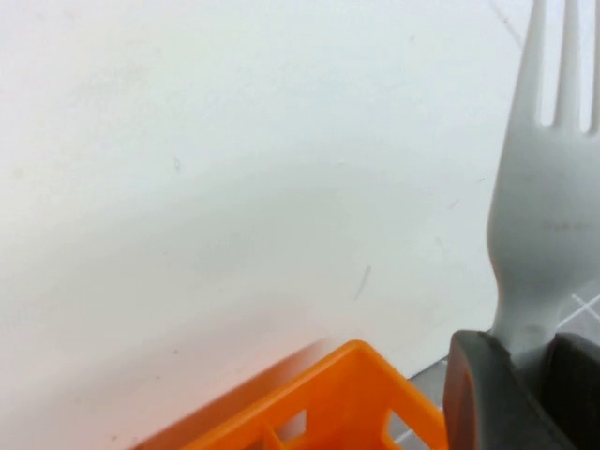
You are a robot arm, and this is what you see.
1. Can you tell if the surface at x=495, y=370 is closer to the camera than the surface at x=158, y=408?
Yes.
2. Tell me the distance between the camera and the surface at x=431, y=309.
About 41.0 centimetres.
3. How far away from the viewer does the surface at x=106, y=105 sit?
About 19.8 centimetres.
